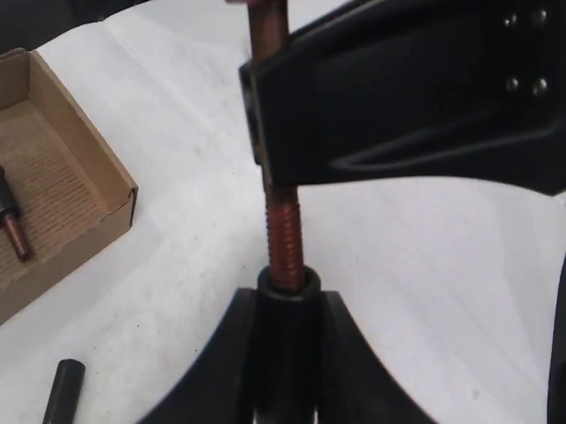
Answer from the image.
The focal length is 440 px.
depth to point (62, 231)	0.292 meters
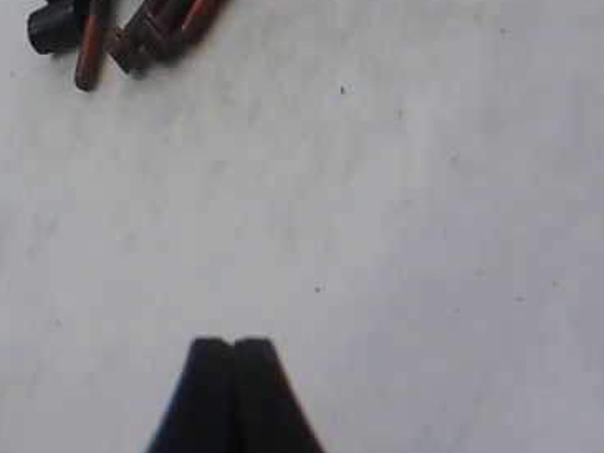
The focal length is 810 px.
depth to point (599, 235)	0.189 meters
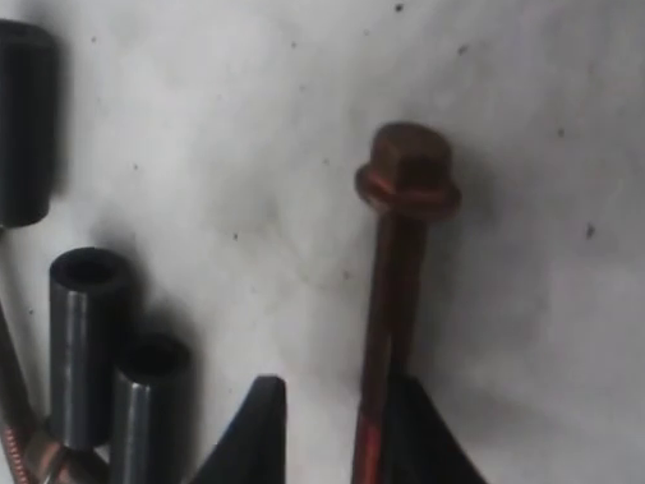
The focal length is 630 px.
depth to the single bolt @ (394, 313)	0.108 meters
